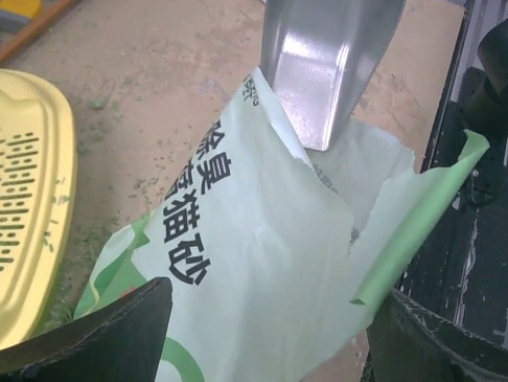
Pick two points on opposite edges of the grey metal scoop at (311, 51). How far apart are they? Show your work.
Real size ~ 7.4 cm
Edges: (262, 46), (381, 59)
Apparent size = sqrt((381 - 262)**2 + (59 - 46)**2) = 120 px
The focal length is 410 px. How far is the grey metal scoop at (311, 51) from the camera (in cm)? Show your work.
Distance from the camera = focal length * real size / apparent size = 410 * 7.4 / 120 = 25.3 cm
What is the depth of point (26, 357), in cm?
7.6
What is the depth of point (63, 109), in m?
0.36
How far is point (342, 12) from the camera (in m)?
0.26
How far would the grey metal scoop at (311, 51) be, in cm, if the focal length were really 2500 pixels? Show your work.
Distance from the camera = focal length * real size / apparent size = 2500 * 7.4 / 120 = 154.2 cm
